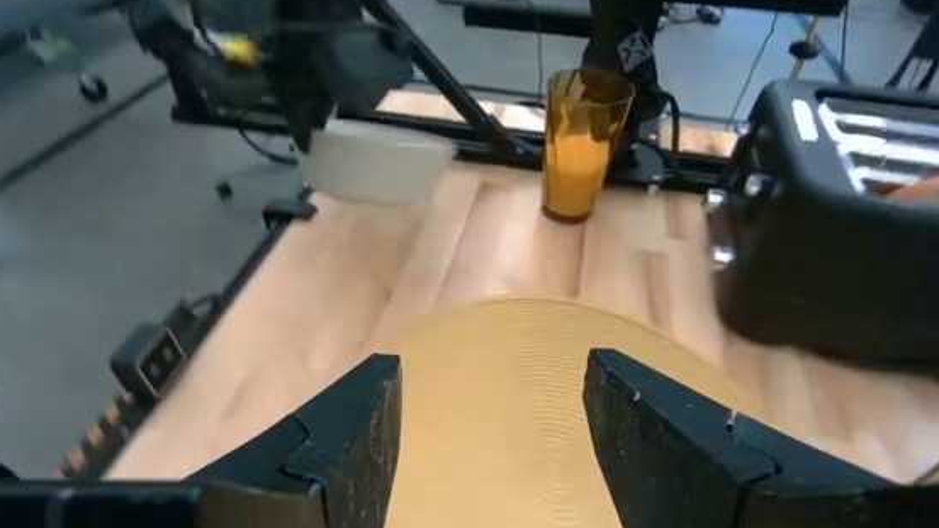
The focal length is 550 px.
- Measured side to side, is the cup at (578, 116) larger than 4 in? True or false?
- False
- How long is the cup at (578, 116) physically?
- 6.6 in
